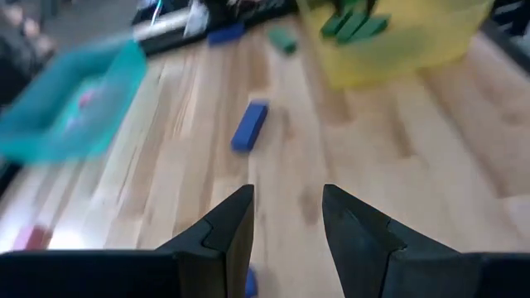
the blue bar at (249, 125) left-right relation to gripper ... left
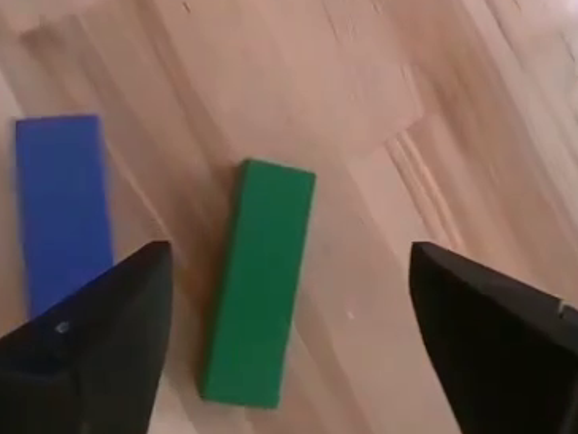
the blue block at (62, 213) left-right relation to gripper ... left
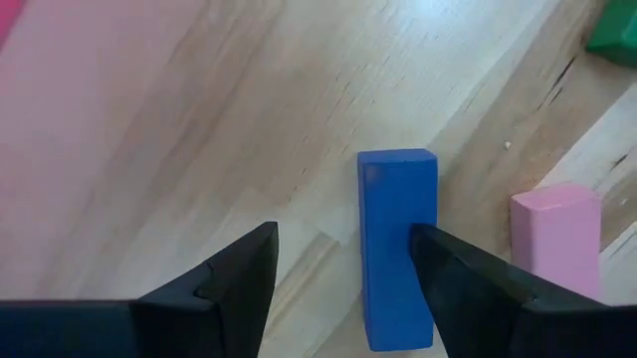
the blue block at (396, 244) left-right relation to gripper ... right
